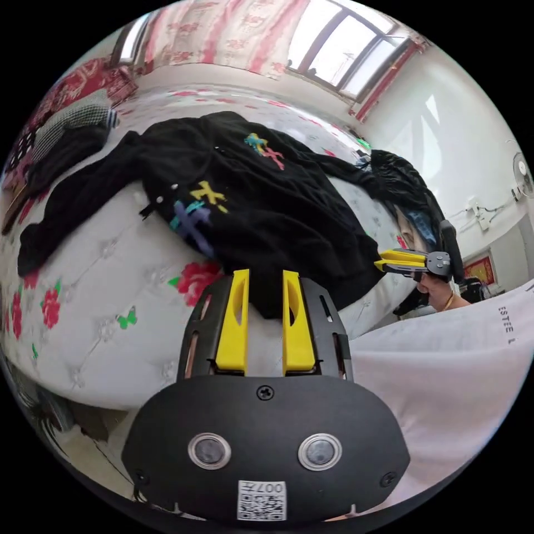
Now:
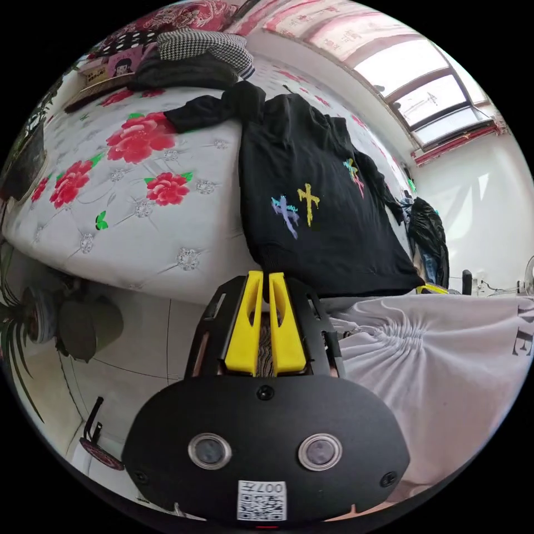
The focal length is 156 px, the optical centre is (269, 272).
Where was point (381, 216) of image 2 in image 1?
[329, 194]
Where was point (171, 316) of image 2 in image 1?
hidden
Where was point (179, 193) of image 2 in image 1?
[55, 315]
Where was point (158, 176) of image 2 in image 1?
[43, 301]
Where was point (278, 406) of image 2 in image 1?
on the gripper
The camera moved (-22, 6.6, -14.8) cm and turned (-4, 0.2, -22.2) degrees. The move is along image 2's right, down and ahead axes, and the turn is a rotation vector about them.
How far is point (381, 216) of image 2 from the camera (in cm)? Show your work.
Match in image 1: (329, 194)
Lens distortion: too large to triangulate
Depth by eye ≈ 53.5 cm
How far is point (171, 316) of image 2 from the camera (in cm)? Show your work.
Match in image 1: hidden, so can't triangulate
Depth by eye ≈ 87.2 cm
